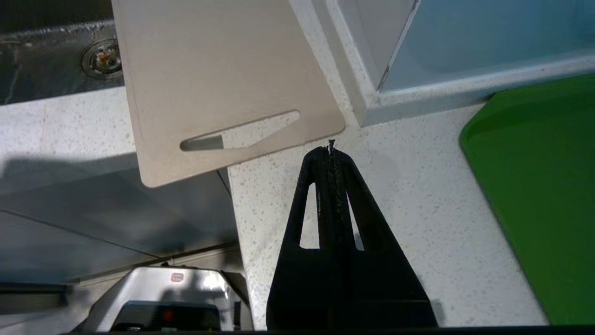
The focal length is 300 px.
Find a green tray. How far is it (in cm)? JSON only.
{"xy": [527, 137], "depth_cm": 37.7}
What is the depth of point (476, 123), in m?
0.364
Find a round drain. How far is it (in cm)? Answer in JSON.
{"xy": [102, 62], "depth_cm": 67.5}
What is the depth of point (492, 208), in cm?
33.5
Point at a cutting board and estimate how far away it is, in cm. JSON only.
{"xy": [220, 64], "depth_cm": 39.5}
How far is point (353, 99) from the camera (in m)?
0.367
